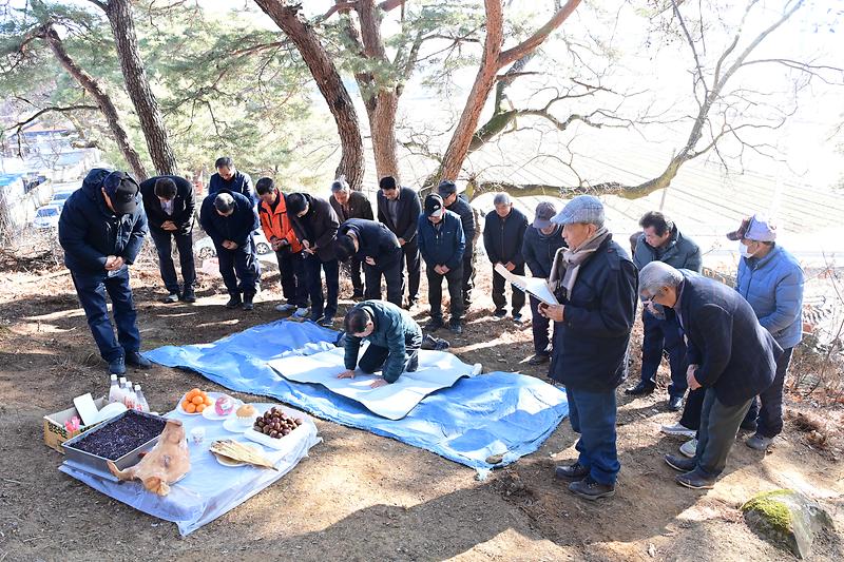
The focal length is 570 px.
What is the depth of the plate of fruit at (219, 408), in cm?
394.3
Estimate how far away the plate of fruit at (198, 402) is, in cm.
403.1
